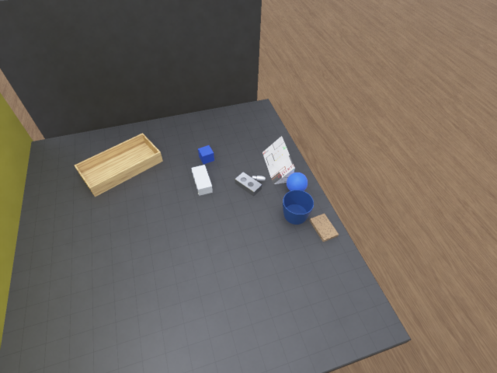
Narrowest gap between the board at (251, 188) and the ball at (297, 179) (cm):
6.6
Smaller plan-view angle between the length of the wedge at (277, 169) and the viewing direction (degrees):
13
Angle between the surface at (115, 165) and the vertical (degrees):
90
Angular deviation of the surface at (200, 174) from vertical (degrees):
90
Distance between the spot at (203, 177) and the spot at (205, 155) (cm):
7.8
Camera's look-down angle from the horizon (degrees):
51
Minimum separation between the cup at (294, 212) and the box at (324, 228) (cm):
0.6
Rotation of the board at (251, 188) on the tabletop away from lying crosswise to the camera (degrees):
41
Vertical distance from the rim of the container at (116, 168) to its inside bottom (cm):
3.4
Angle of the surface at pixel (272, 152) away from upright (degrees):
44
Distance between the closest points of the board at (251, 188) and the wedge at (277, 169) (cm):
3.7
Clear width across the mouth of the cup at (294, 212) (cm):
7.3
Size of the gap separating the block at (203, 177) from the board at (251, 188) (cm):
6.7
